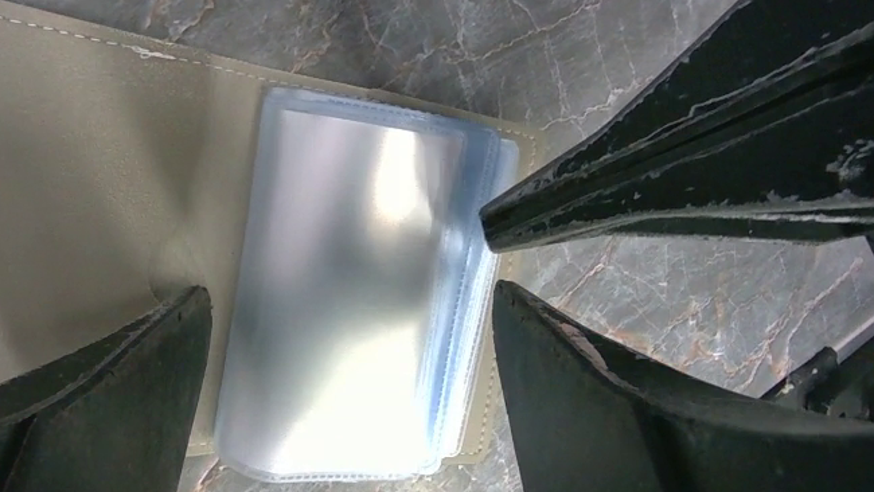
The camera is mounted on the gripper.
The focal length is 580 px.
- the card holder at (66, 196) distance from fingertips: 72 mm.
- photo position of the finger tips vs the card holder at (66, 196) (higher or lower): Lower.
